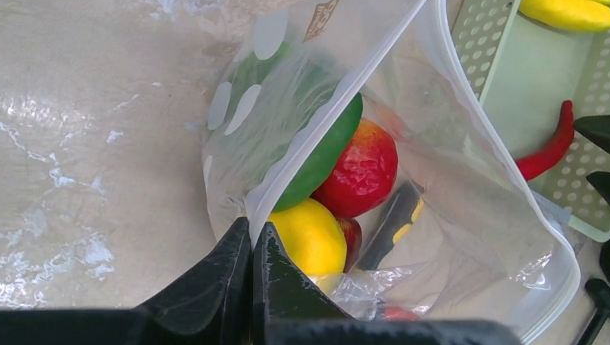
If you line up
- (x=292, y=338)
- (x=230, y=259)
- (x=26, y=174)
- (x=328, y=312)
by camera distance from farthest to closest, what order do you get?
1. (x=26, y=174)
2. (x=230, y=259)
3. (x=328, y=312)
4. (x=292, y=338)

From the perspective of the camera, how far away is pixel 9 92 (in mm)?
287

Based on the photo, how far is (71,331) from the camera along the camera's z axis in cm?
3.1

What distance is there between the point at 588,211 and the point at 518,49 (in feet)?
0.608

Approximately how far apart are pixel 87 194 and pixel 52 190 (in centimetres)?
2.4

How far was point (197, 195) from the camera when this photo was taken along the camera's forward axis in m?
0.348

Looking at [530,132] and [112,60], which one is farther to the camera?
[530,132]

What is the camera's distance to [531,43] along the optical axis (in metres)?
0.490

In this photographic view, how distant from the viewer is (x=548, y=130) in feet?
1.676

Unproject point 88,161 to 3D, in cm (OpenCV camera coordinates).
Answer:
(-16.2, -0.8, 31.2)

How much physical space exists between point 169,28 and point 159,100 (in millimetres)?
57

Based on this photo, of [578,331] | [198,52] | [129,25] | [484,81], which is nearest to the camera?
[129,25]

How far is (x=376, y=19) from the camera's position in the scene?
142 millimetres

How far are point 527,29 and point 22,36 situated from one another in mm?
493

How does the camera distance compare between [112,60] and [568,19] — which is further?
[568,19]

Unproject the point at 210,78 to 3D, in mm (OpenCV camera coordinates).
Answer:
(-77, -77, 346)

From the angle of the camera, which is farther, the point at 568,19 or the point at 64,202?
the point at 568,19

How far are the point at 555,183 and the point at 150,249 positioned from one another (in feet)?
1.441

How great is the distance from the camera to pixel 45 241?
303 millimetres

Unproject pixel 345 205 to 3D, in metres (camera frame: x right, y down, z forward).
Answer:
(0.027, 0.022, 0.293)

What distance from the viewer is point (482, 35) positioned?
40.0cm

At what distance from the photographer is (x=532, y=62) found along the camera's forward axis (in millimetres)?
493

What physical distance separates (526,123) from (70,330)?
539mm
